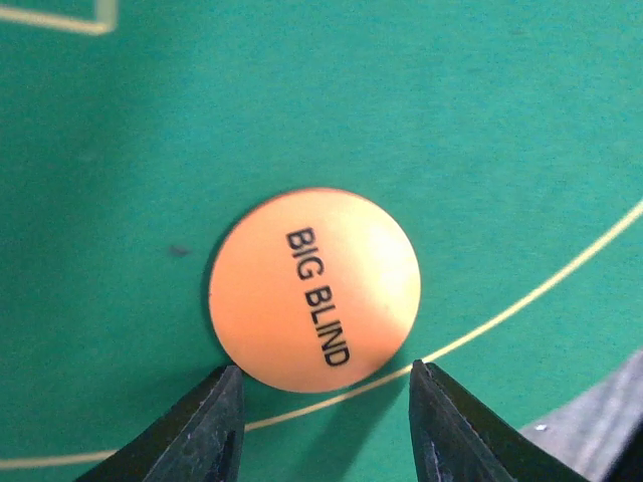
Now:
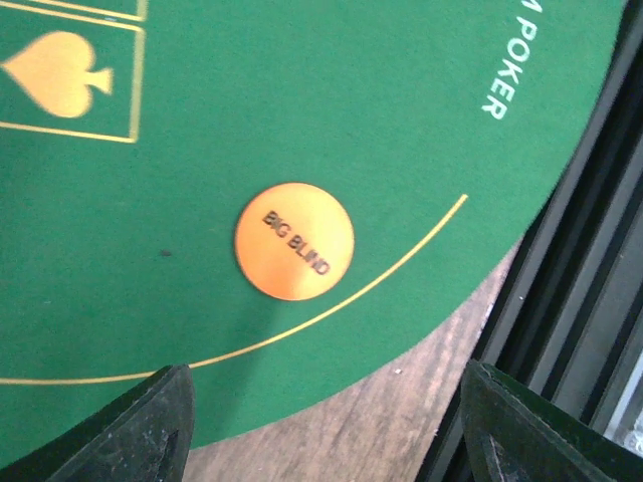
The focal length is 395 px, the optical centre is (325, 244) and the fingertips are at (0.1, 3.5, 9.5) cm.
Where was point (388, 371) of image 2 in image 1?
[526, 428]
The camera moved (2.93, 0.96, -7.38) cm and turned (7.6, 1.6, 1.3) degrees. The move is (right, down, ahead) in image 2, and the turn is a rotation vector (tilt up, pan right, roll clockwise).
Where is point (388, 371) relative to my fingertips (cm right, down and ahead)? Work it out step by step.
Same point in image 1: (526, 428)
Lens distortion: small
Corrected for the turn = (526, 428) rotated by (-7.6, -1.6, -1.3) degrees = (531, 488)
Disparity in x = 531 - 388 = 143 px
Pixels from centre = 531 - 325 = 206 px
Depth = (focal length × move right - pixels from centre × move ahead) / disparity = (395 × 2.93 - 206 × (-7.38)) / 143 = (1157.35 - (-1520.28)) / 143 = 2677.63 / 143 = 18.7 cm
Right of the camera = (x - centre x) × depth / focal length = (388 - 325) × 18.7 / 395 = 3.0 cm
Down from the camera = (y - centre y) × depth / focal length = (371 - 244) × 18.7 / 395 = 6.0 cm
From the fingertips = (right, down, depth) - fingertips = (3.0, 6.0, 18.7) - (0.1, 3.5, 9.5) = (2.9, 2.5, 9.2) cm
Would the fingertips close on that exact spot? no
